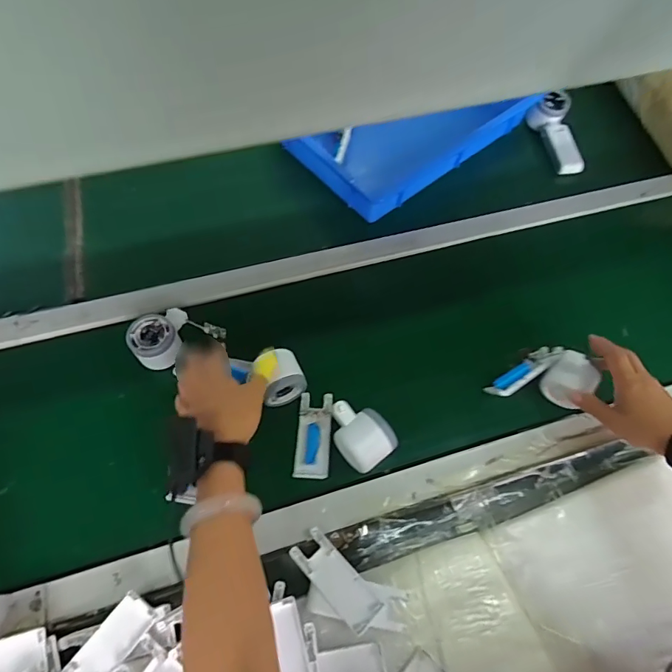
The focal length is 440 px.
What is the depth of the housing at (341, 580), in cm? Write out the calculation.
Opposite edges: (295, 546), (367, 625)
True size ≈ 11.2 cm
Size in pixels = √((367 − 295)² + (625 − 546)²) = 107 px
Depth = focal length × true size / size in pixels = 440 × 11.2 / 107 = 46.1 cm
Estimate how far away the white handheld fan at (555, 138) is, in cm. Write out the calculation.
Opposite edges: (550, 92), (568, 176)
True size ≈ 15.7 cm
Size in pixels = √((568 − 550)² + (176 − 92)²) = 86 px
Depth = focal length × true size / size in pixels = 440 × 15.7 / 86 = 80.3 cm
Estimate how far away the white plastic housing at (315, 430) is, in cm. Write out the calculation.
Opposite edges: (308, 392), (302, 479)
True size ≈ 10.8 cm
Size in pixels = √((308 − 302)² + (479 − 392)²) = 87 px
Depth = focal length × true size / size in pixels = 440 × 10.8 / 87 = 54.6 cm
